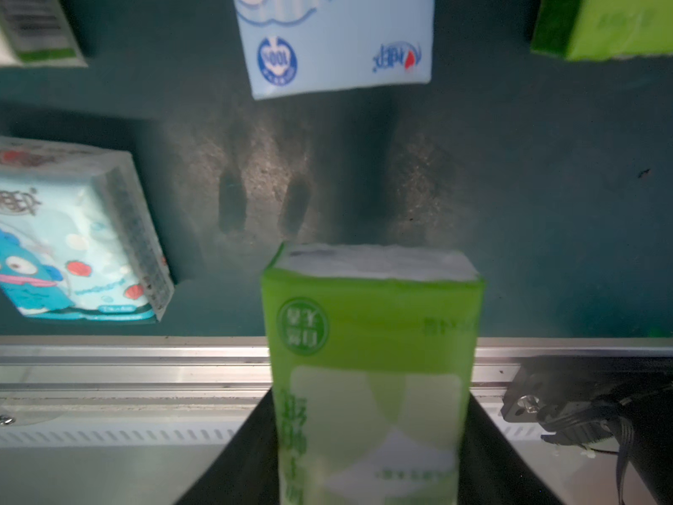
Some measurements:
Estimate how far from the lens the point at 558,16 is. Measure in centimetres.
8 cm
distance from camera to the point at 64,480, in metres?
0.30 m
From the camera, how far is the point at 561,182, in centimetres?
12 cm
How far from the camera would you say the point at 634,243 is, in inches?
5 in
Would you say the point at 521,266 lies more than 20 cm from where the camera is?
no
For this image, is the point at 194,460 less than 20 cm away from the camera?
no
